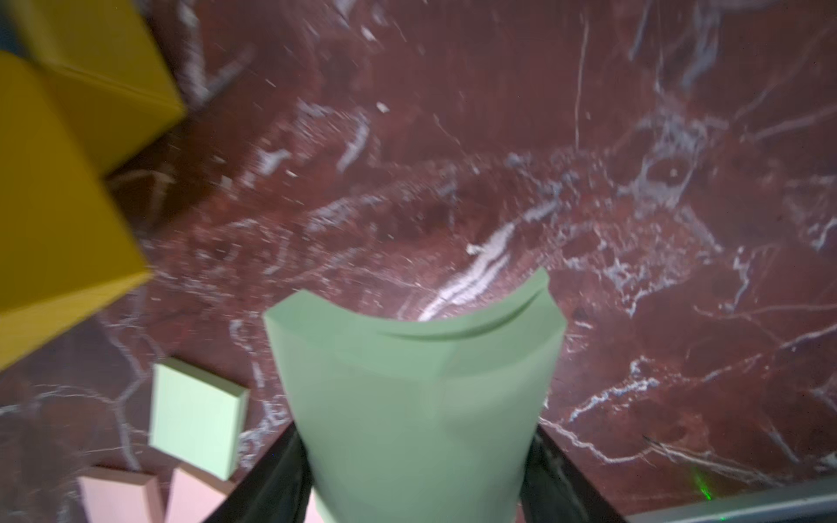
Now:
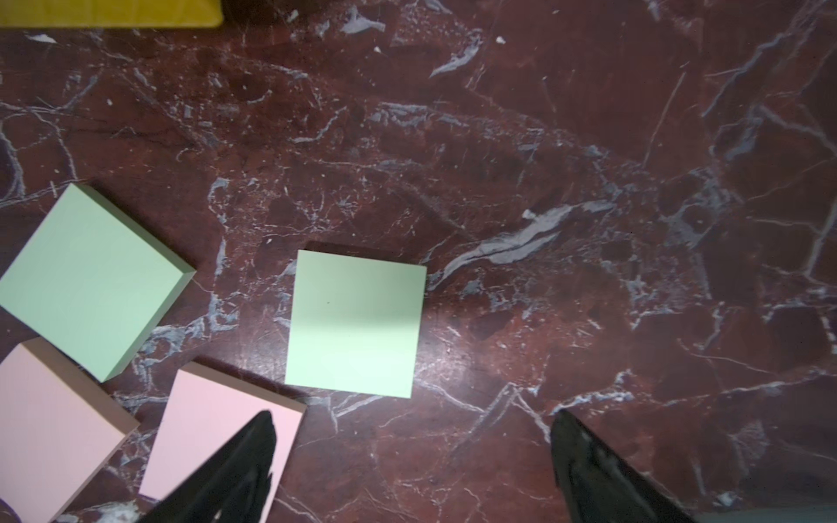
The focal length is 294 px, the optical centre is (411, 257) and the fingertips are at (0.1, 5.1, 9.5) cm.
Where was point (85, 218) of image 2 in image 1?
[174, 382]
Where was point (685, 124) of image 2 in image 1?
[612, 77]
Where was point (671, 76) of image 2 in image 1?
[574, 36]
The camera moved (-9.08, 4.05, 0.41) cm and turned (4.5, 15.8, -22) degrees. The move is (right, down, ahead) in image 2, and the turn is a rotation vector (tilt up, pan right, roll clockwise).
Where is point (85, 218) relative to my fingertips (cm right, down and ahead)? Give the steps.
Match in image 1: (174, 382)
Lens distortion: small
Without the rotation = (174, 382) rotated by (-4.5, -15.8, 22) degrees = (-70, 303)
Disparity in x = -70 - 85 = -155 px
Pixels from centre = -70 - 411 = -481 px
Depth = (focal length · move right - pixels from centre · move ahead) / disparity = (294 · (-9.08) - (-481) · 0.41) / (-155) = (-2669.52 - (-197.21)) / (-155) = -2472.31 / (-155) = 16.0 cm
Right of the camera = (x - centre x) · depth / focal length = (85 - 411) · 16.0 / 294 = -17.7 cm
Down from the camera = (y - centre y) · depth / focal length = (218 - 257) · 16.0 / 294 = -2.1 cm
From the fingertips = (right, down, depth) - fingertips = (-17.7, -2.1, 16.0) - (0.1, 5.1, 9.5) = (-17.8, -7.2, 6.5) cm
Would closing now pinch that exact spot? no
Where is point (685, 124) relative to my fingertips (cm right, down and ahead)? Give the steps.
Match in image 1: (612, 77)
Lens distortion: small
Without the rotation = (612, 77) rotated by (-4.5, -15.8, 22) degrees = (544, 188)
Disparity in x = 544 - 685 = -141 px
Pixels from centre = 544 - 411 = 133 px
Depth = (focal length · move right - pixels from centre · move ahead) / disparity = (294 · (-9.08) - 133 · 0.41) / (-141) = (-2669.52 - 54.53) / (-141) = -2724.05 / (-141) = 19.3 cm
Right of the camera ≈ 18.1 cm
Down from the camera ≈ -8.2 cm
From the fingertips = (right, down, depth) - fingertips = (18.1, -8.2, 19.3) - (0.1, 5.1, 9.5) = (18.0, -13.3, 9.8) cm
Would closing now pinch that exact spot? no
